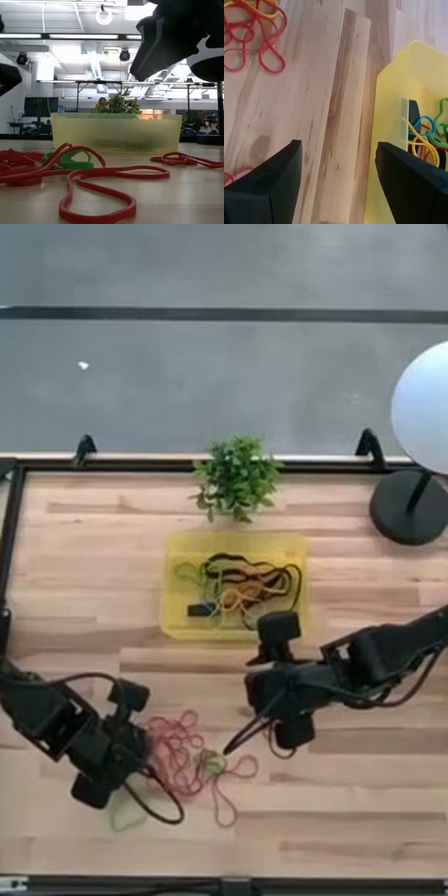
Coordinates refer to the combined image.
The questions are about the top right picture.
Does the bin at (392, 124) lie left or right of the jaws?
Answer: right
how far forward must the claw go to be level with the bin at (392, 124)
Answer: about 10.0 centimetres
